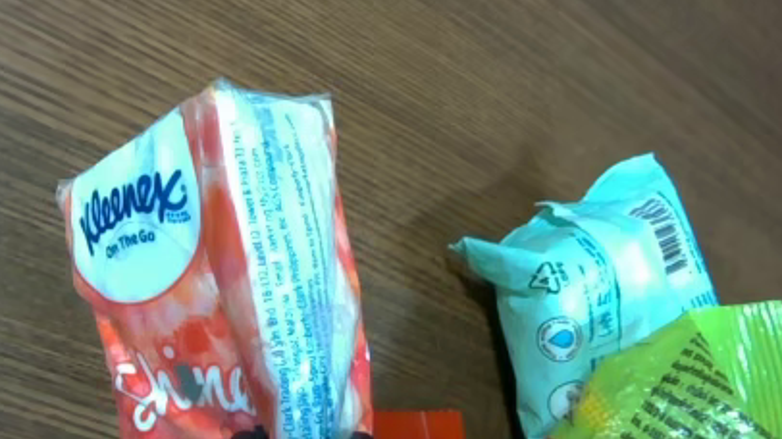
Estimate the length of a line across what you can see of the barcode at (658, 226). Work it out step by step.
Real span ≈ 2.2 cm
Edges: (645, 203), (684, 268)
Span in the image = sqrt((684 - 645)^2 + (268 - 203)^2) = 76 px
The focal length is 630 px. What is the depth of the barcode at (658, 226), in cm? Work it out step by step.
Depth = focal length * real span / span in the image = 630 * 2.2 / 76 = 18.2 cm
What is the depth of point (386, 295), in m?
0.188
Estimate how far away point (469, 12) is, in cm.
23.2
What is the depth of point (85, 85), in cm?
16.2
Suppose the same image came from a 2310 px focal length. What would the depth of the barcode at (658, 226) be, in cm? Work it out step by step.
Depth = focal length * real span / span in the image = 2310 * 2.2 / 76 = 66.9 cm
